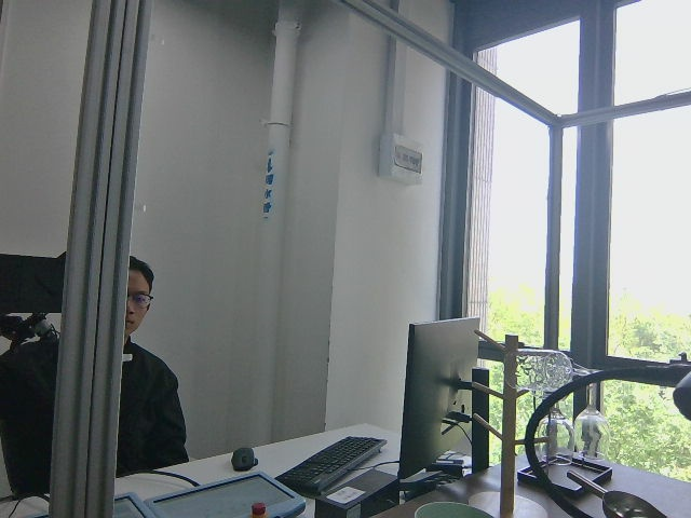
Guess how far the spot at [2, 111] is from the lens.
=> 191 centimeters.
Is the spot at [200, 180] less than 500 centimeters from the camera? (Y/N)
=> Y.
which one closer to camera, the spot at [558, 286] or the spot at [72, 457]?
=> The spot at [72, 457].
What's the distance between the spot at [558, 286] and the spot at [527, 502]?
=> 68 centimeters.
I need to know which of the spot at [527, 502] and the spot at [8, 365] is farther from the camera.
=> The spot at [8, 365].
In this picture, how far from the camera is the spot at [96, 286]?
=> 57 centimeters.
